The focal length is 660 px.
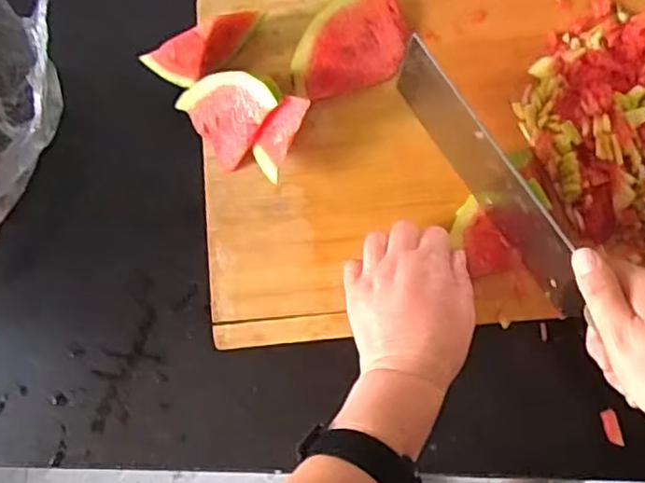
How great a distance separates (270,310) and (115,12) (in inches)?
11.12

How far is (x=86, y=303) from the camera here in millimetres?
537

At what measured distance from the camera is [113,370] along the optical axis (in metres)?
0.532

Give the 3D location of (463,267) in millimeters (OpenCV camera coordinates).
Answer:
(102, 19, 476)

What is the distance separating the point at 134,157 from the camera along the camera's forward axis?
0.558 meters

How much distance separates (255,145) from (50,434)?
0.283m

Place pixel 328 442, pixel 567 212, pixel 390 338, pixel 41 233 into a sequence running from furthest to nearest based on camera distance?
pixel 41 233, pixel 567 212, pixel 390 338, pixel 328 442

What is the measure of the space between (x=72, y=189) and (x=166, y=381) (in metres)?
0.176

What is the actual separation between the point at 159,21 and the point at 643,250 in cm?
43.8

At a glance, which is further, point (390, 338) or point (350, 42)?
point (350, 42)

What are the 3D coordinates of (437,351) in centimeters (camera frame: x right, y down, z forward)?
(7.4, 7.1, 42.6)

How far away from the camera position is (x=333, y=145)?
20.58 inches

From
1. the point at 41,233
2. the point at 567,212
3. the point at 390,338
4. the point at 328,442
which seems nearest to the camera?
the point at 328,442

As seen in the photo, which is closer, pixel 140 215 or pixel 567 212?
pixel 567 212

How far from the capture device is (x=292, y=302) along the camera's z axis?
51.1cm

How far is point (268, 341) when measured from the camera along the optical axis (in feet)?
1.655

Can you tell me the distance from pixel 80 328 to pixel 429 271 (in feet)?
0.946

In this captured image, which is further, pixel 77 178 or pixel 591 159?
pixel 77 178

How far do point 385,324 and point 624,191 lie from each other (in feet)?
0.666

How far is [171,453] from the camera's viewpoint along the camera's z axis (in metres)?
0.512

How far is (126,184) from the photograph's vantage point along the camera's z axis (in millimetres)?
552

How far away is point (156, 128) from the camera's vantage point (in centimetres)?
56.1

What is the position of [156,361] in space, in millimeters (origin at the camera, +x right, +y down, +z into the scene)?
(-134, 97, 533)
